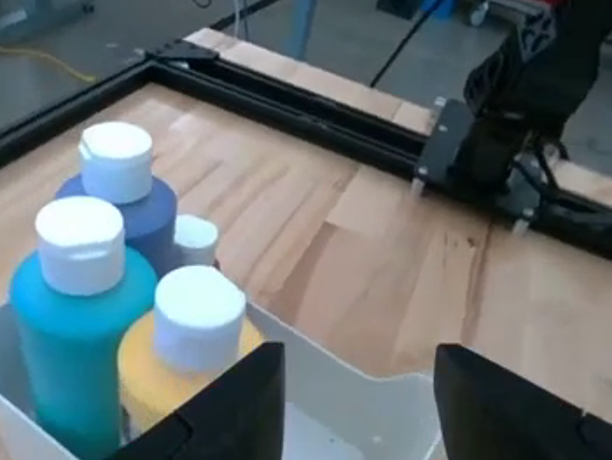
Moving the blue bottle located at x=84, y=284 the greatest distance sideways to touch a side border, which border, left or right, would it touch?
Right.

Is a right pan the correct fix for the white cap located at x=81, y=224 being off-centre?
No.

